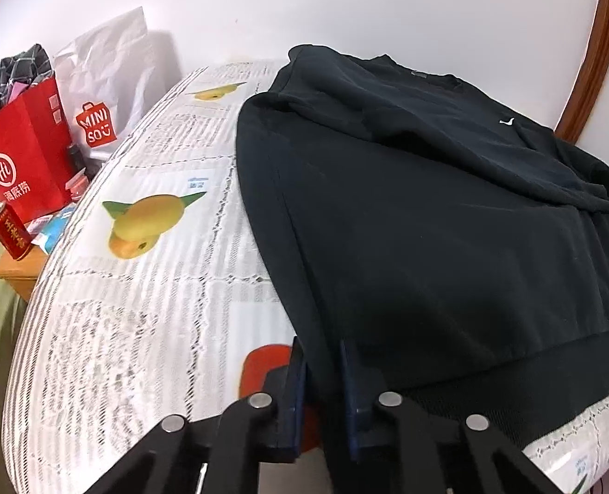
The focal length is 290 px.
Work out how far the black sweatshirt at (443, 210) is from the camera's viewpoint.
17.9 centimetres
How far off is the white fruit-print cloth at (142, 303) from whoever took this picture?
13.3 centimetres
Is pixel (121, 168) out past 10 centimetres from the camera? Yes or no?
yes
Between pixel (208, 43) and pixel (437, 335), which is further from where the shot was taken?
pixel (208, 43)
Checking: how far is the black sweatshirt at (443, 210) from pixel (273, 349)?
14.3 centimetres
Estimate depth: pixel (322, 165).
20.0 centimetres
